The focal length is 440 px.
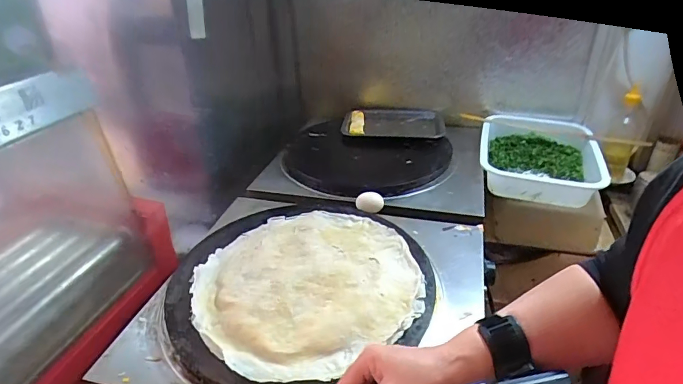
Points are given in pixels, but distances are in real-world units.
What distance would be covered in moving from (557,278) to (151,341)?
51.2 cm

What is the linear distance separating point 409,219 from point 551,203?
32.3 cm

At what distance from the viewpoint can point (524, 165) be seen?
1.050 metres

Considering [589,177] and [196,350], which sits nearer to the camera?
[196,350]

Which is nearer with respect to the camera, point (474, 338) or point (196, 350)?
point (474, 338)

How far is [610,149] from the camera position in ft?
3.414

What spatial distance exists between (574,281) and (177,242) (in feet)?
2.651

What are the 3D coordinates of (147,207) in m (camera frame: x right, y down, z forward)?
(-0.320, 0.026, 0.722)

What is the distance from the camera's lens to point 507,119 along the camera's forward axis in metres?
1.123

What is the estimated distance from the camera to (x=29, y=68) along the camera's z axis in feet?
1.960

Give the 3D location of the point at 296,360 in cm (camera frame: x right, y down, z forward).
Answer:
(-5.4, 20.3, 53.0)

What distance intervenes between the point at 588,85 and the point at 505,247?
1.483 feet

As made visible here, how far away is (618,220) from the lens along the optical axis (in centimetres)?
100.8

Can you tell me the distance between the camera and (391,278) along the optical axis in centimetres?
63.1

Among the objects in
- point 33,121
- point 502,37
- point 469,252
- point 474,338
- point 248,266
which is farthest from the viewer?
point 502,37

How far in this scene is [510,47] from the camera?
3.403 feet

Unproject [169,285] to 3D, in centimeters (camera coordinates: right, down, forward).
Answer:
(-25.7, 13.9, 65.3)

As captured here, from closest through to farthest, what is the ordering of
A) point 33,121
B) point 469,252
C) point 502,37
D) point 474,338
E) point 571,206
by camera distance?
1. point 474,338
2. point 33,121
3. point 469,252
4. point 571,206
5. point 502,37

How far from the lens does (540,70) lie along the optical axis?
1.062 metres

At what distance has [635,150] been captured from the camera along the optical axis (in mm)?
1034

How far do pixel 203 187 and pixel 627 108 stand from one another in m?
0.977

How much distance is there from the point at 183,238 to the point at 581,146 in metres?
0.951

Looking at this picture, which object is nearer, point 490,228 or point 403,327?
point 403,327
